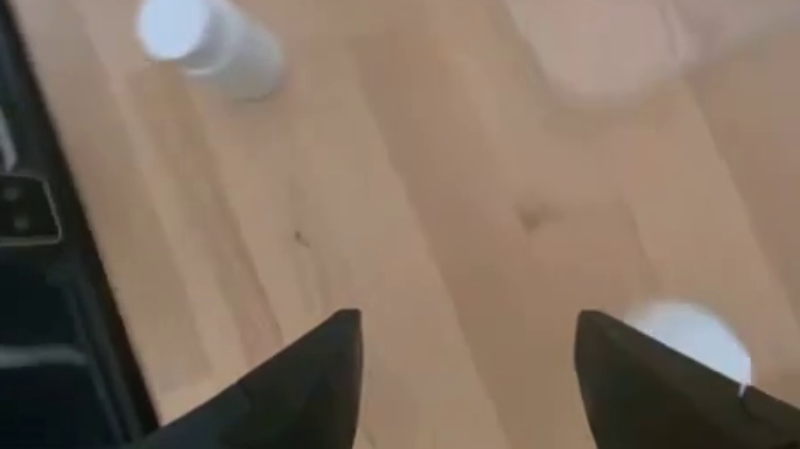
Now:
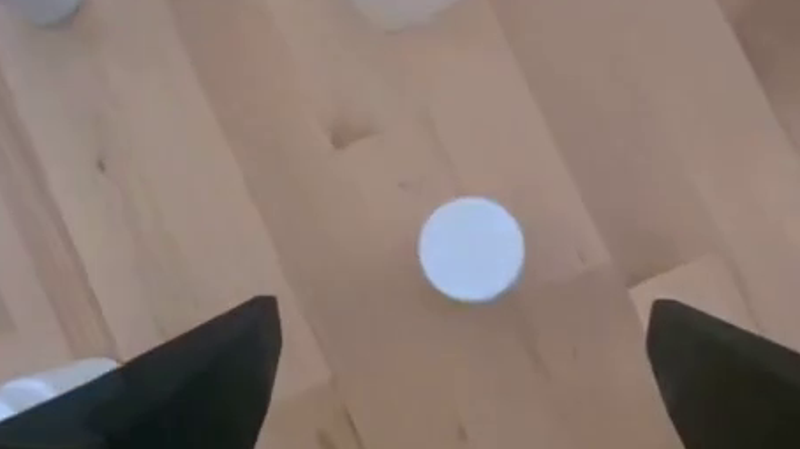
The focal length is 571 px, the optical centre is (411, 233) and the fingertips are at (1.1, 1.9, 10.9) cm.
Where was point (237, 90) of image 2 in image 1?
[429, 171]
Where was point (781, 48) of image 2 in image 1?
out of view
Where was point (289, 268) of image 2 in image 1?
[475, 347]
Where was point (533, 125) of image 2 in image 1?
[736, 221]
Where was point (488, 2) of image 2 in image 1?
[691, 91]
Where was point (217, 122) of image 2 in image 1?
[409, 201]
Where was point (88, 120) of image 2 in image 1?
[286, 192]
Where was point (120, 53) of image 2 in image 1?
[318, 132]
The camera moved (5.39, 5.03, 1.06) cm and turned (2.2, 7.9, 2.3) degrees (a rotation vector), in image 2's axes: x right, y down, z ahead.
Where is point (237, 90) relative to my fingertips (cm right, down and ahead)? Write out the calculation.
Same point in image 1: (429, 171)
Lens distortion: small
Without the rotation = (429, 171) rotated by (-2.2, -7.9, -2.3) degrees = (348, 194)
Shift in x = 348 - 237 = 111 px
Pixels from centre = 348 - 411 = -63 px
Depth = (focal length × move right - pixels from centre × move ahead) / shift = (571 × 5.39 - (-63) × 1.06) / 111 = (3077.69 - (-66.78)) / 111 = 3144.47 / 111 = 28.3 cm
Right of the camera = (x - centre x) × depth / focal length = (237 - 411) × 28.3 / 571 = -8.6 cm
Down from the camera = (y - centre y) × depth / focal length = (90 - 233) × 28.3 / 571 = -7.1 cm
Offset = (right, down, depth) - fingertips = (-8.6, -7.1, 28.3) - (1.1, 1.9, 10.9) = (-9.7, -9.0, 17.4) cm
Between the fingers? no
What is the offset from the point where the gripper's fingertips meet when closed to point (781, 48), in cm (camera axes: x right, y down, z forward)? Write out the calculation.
Same point in image 1: out of view, so can't triangulate
Estimated depth ≈ 25.6 cm
Right of the camera ≈ 16.8 cm
Down from the camera ≈ -8.4 cm
Offset = (right, down, depth) - fingertips = (16.8, -8.4, 25.6) - (1.1, 1.9, 10.9) = (15.7, -10.3, 14.7) cm
Between the fingers? no
